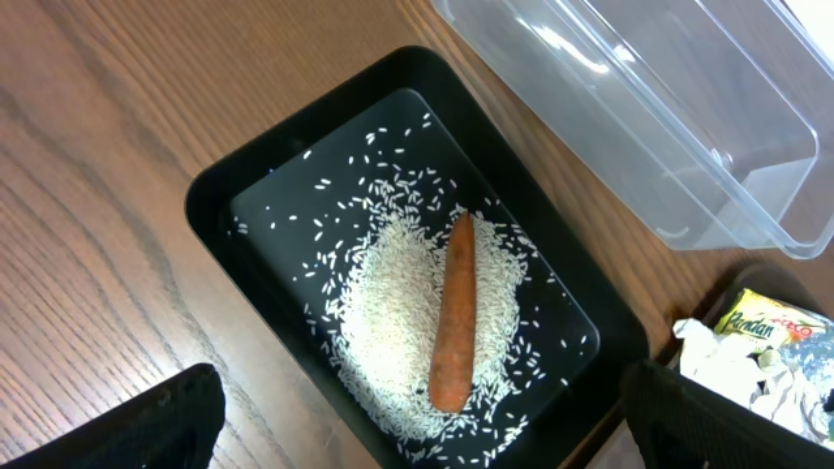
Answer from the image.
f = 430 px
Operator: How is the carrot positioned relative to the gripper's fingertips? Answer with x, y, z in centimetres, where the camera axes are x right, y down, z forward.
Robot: (1.9, 5.4, 16.7)
